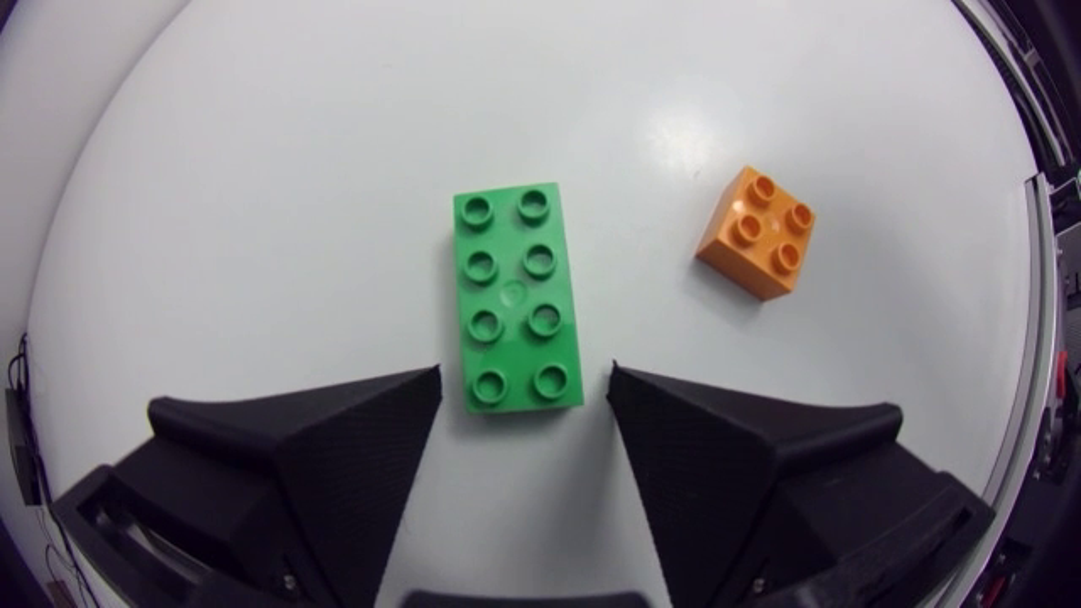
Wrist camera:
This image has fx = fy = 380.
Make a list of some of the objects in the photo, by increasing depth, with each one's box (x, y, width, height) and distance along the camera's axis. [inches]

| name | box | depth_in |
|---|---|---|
| orange toy brick | [696, 167, 120, 134] | 3.9 |
| green toy brick | [453, 184, 130, 230] | 3.9 |

